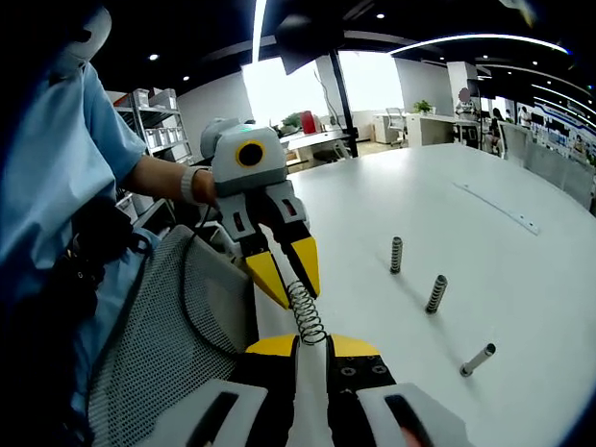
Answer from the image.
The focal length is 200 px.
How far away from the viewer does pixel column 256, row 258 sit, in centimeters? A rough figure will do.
Its depth is about 15 centimeters.

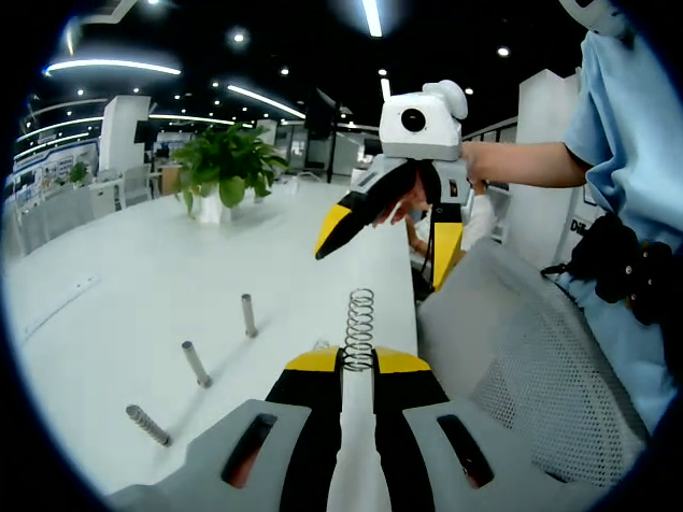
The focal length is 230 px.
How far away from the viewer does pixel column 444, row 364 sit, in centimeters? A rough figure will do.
Its depth is about 24 centimeters.

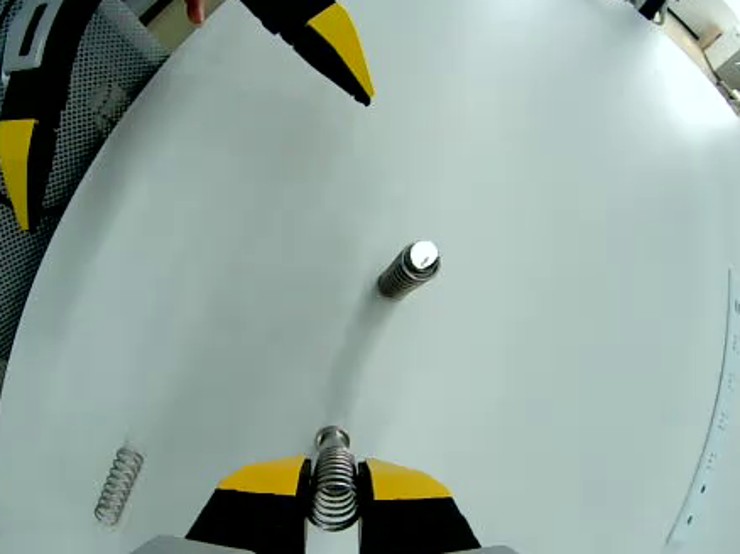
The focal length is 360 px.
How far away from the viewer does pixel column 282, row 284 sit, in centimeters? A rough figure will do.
Its depth is about 18 centimeters.

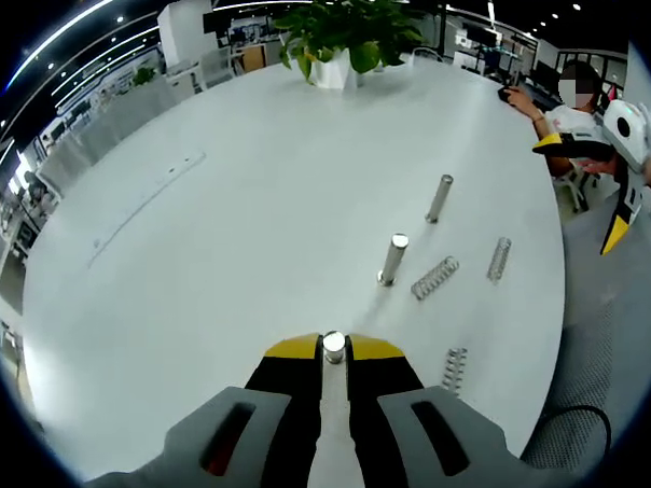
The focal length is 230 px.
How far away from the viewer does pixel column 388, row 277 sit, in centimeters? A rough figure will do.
Its depth is about 18 centimeters.

